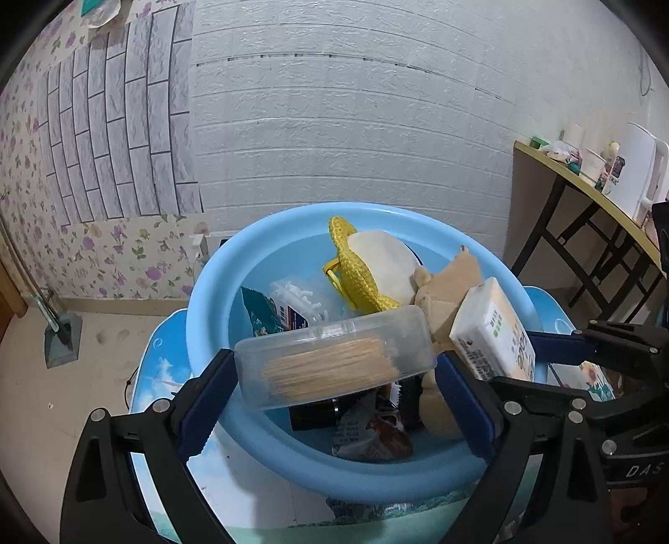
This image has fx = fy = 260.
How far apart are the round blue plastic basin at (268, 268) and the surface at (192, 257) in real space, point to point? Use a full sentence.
A string stretched from the round blue plastic basin at (268, 268) to the surface at (192, 257) would measure 635mm.
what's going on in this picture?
a robot gripper is reaching over a blue basin filled with assorted household items, in a room with white brick-patterned walls.
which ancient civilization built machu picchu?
the inca built machu picchu.
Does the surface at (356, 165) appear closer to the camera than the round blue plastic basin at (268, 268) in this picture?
No
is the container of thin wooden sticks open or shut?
it looks shut.
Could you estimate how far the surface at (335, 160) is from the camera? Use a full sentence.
From where the picture was taken, the surface at (335, 160) is about 581mm away.
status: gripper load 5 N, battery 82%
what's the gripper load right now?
the gripper load is 5 N.
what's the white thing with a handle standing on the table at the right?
it looks like an electric kettle.
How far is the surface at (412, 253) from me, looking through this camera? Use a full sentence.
The distance between the lens and the surface at (412, 253) is 185mm.
